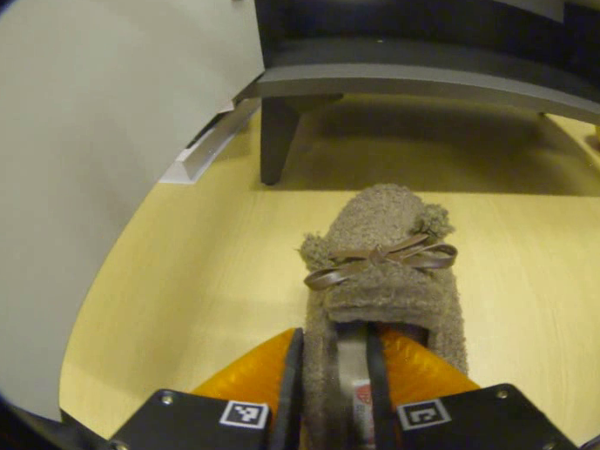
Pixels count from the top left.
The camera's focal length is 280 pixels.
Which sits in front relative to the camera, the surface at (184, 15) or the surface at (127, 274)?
The surface at (184, 15).

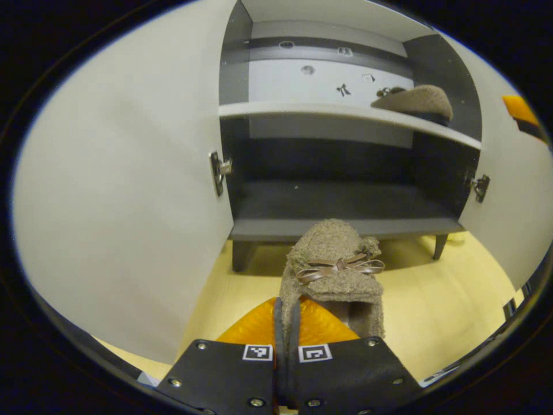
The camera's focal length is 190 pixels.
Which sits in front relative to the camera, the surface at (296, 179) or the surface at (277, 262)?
The surface at (277, 262).

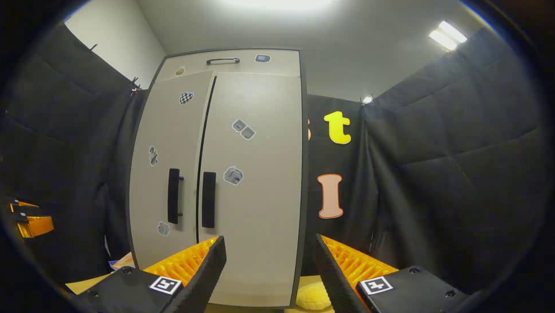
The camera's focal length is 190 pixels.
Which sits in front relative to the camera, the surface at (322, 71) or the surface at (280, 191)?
The surface at (280, 191).

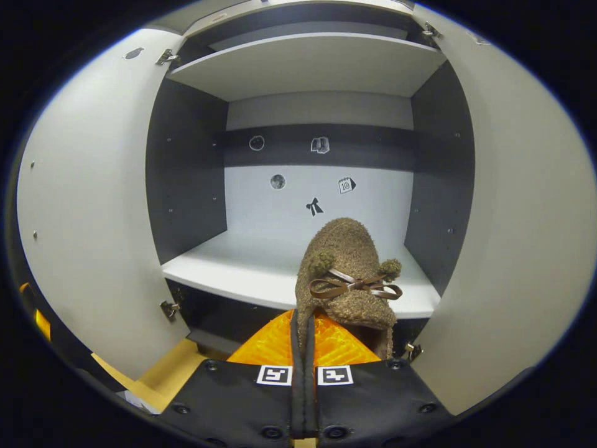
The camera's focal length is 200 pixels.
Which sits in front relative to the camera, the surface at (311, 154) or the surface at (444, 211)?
The surface at (444, 211).

